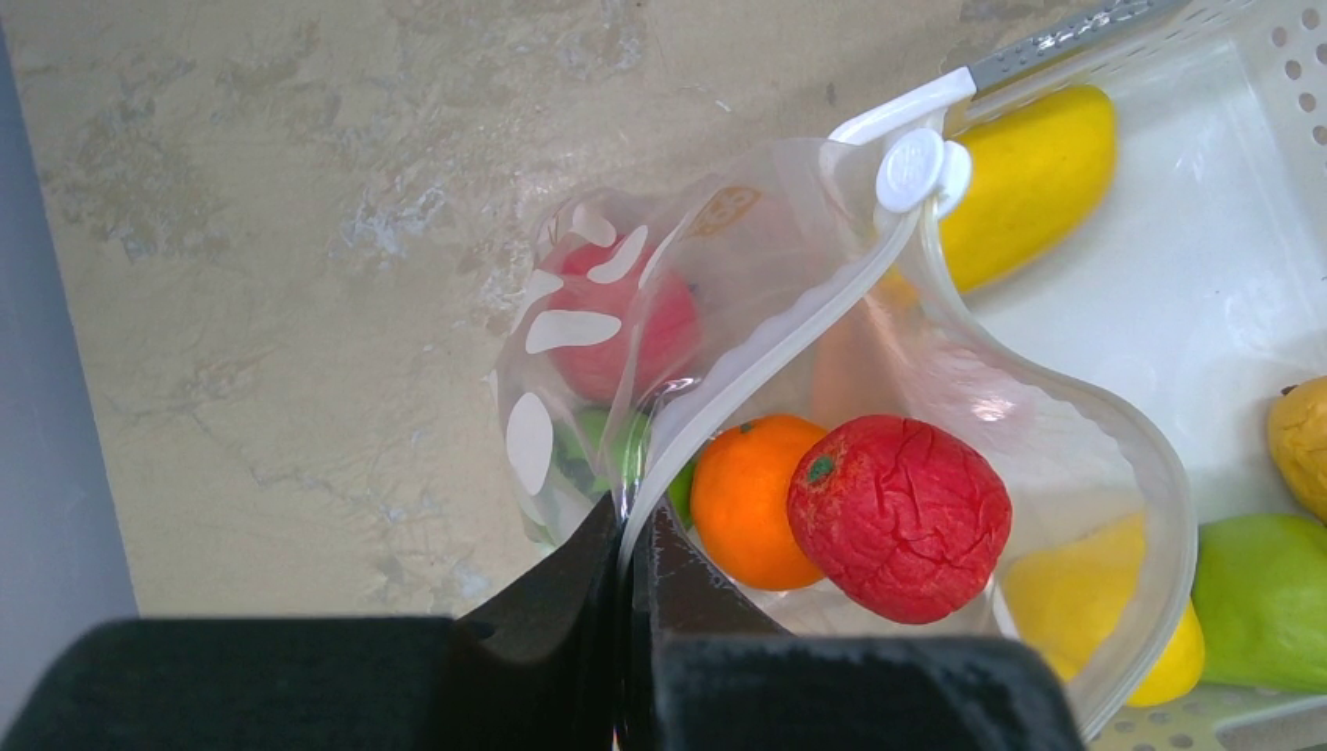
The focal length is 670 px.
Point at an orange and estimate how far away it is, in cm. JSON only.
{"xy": [758, 449], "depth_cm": 25.8}
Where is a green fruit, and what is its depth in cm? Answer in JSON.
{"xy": [1260, 582], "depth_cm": 26.2}
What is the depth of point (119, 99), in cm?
40.1
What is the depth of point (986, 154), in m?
0.273
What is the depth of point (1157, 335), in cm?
31.3
